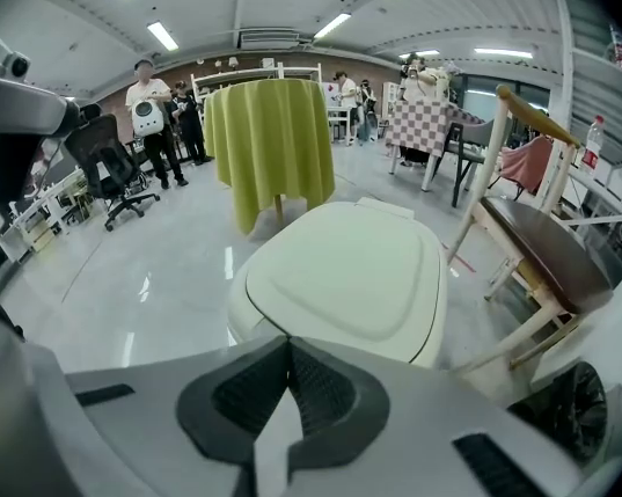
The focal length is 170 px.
lens-to-spot at pixel x=356, y=100 distance ... 305 cm
lens-to-spot at pixel x=141, y=163 distance ... 276 cm
the spot at pixel x=316, y=143 vs the spot at pixel x=253, y=97 nearer camera ... The spot at pixel x=253, y=97
range delta the spot at pixel x=163, y=256 minus the yellow-green cloth at x=269, y=138 ... 18 cm
the spot at pixel x=131, y=229 z-depth ... 109 cm
